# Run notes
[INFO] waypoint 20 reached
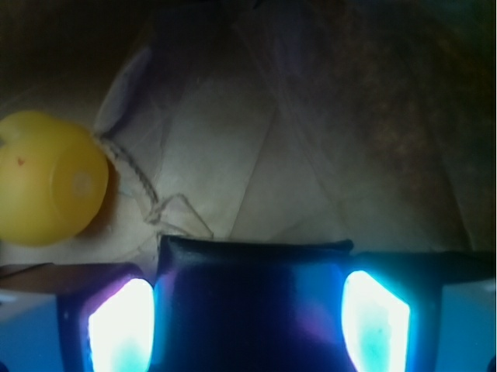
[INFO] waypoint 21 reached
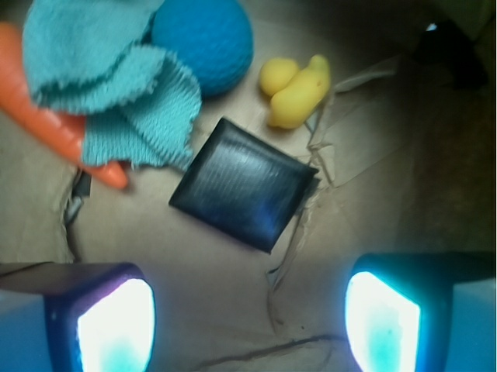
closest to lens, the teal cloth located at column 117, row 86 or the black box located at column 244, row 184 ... the teal cloth
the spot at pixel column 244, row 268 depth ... 5.0 inches
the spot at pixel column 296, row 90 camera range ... 4.1 inches
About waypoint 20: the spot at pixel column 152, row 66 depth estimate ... 3.3 inches
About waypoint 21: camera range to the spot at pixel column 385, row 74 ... 5.3 inches
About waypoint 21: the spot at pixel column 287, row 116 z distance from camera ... 4.3 inches
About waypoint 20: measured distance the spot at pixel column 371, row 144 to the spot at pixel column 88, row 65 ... 4.0 inches
